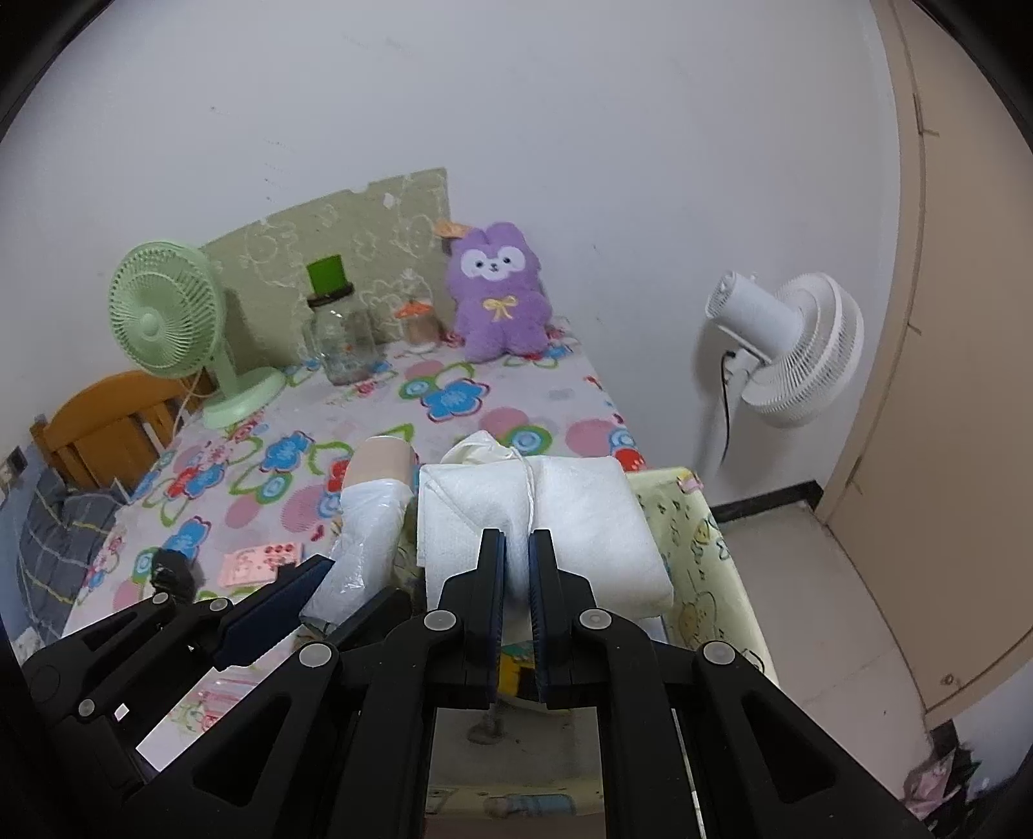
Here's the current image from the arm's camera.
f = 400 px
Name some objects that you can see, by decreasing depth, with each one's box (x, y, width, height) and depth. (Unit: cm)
small jar with orange lid: [394, 300, 46, 52], 56.3 cm
purple plush toy: [447, 222, 105, 140], 51.3 cm
glass jar: [303, 284, 76, 101], 50.1 cm
white standing fan: [699, 272, 165, 209], 48.9 cm

